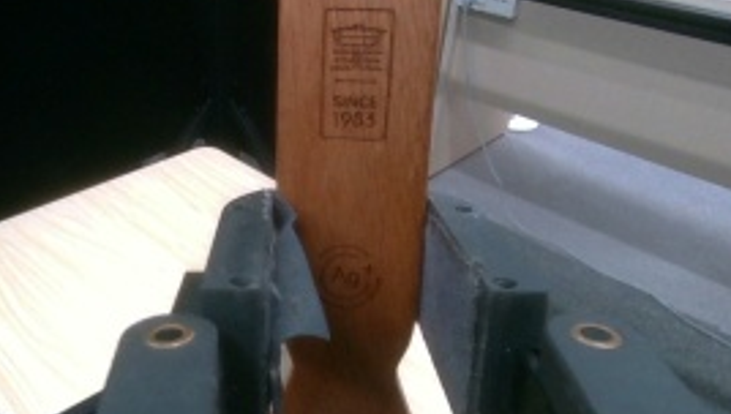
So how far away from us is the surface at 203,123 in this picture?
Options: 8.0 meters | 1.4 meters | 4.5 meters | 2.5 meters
1.4 meters
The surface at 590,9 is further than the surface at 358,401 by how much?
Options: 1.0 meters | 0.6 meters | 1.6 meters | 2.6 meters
1.0 meters
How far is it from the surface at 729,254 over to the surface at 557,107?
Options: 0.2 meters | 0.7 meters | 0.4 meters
0.7 meters
